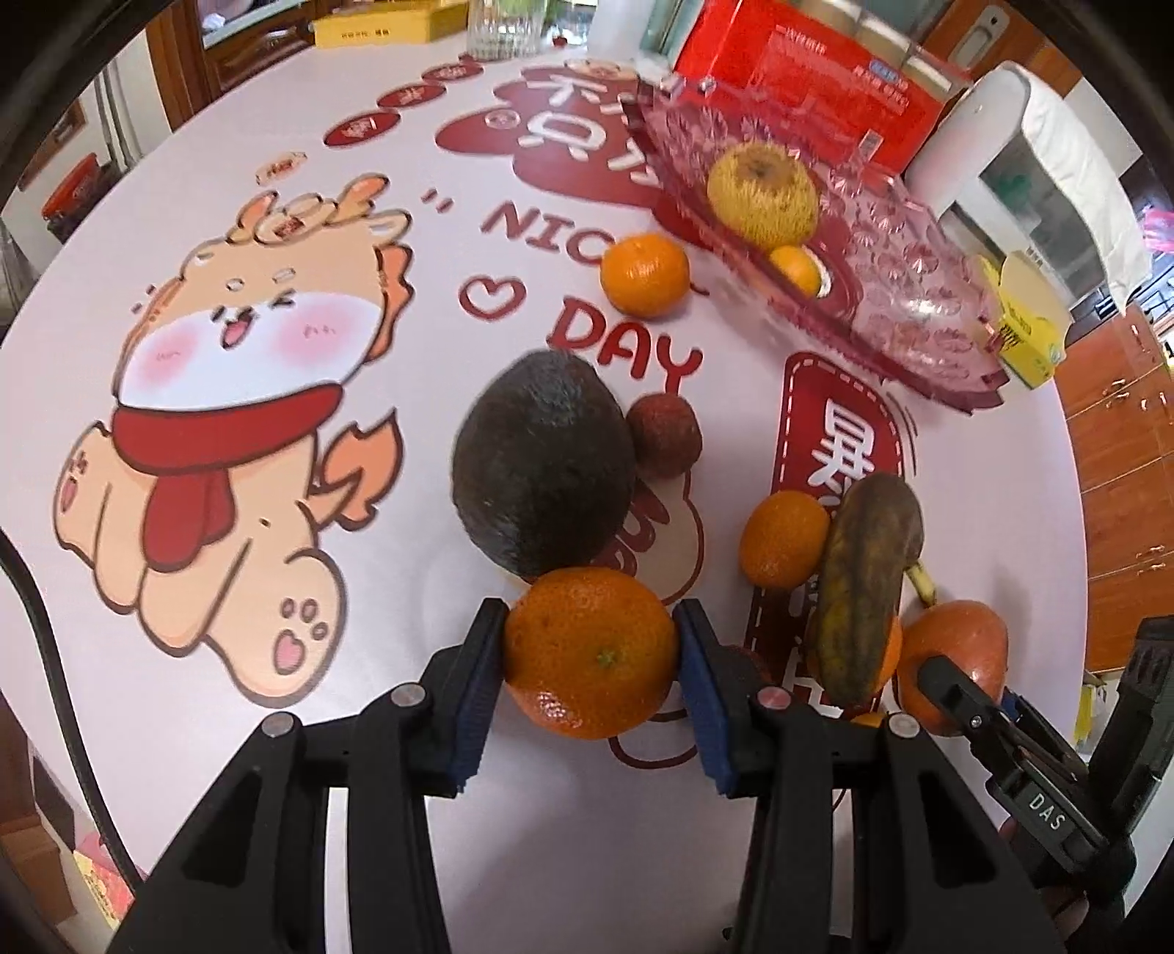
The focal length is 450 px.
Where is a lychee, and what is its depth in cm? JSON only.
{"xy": [665, 436], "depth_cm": 15.8}
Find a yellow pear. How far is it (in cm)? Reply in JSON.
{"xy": [763, 194], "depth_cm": 18.8}
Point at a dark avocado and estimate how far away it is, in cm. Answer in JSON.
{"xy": [542, 461], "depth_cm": 11.8}
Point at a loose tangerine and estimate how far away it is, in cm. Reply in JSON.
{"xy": [644, 274], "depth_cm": 17.6}
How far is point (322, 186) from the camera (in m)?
0.194
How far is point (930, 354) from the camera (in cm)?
20.6
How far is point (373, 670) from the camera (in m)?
0.138
